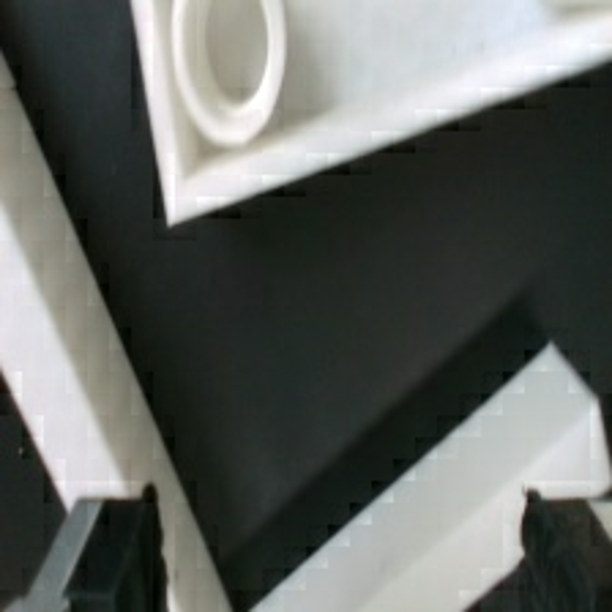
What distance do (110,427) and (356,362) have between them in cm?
9.2

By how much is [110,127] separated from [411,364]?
0.412 ft

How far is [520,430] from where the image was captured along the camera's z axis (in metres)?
0.163

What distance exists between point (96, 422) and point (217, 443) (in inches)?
1.95

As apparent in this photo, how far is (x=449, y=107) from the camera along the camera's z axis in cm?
13.3

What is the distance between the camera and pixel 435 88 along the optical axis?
13.3cm

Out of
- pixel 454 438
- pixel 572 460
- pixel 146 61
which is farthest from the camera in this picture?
pixel 454 438

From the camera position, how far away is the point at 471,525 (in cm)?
15.8

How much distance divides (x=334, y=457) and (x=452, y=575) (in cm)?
5.2

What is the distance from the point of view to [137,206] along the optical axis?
0.526 ft

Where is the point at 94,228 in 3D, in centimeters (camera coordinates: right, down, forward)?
(-8.0, -1.5, 16.1)

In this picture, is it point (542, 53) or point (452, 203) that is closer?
point (542, 53)

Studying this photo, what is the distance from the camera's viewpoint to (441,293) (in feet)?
0.568

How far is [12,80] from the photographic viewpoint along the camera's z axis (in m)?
0.148

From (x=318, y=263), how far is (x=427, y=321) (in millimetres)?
47

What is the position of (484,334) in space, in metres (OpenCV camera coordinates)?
(0.072, 0.008, 0.177)

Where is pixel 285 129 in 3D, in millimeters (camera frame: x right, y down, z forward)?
(-9, -35, 155)

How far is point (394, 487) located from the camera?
181 millimetres

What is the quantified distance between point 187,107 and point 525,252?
132mm

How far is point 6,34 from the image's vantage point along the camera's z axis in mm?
148

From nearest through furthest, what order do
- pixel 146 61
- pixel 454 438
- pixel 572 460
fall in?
1. pixel 146 61
2. pixel 572 460
3. pixel 454 438

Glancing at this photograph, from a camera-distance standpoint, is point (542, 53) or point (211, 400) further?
point (211, 400)

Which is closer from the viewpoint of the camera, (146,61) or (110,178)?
(146,61)
